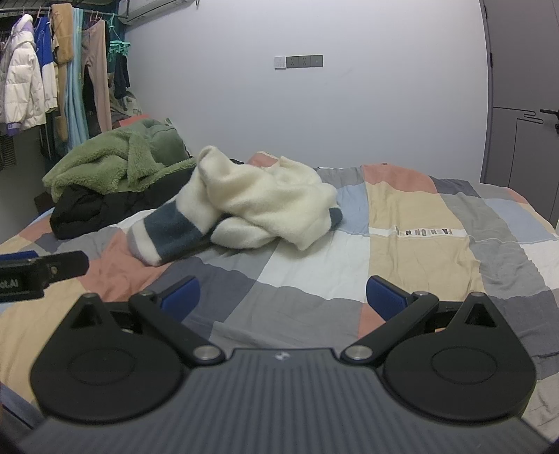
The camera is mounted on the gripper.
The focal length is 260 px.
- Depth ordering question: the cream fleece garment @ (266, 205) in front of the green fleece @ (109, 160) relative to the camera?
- yes
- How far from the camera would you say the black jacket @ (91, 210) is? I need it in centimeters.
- 56.0 cm
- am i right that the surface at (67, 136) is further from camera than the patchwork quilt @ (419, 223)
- yes
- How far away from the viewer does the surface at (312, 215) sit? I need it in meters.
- 0.448 m
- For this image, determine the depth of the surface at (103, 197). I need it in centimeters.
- 60.1 cm
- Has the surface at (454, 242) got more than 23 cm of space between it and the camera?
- yes
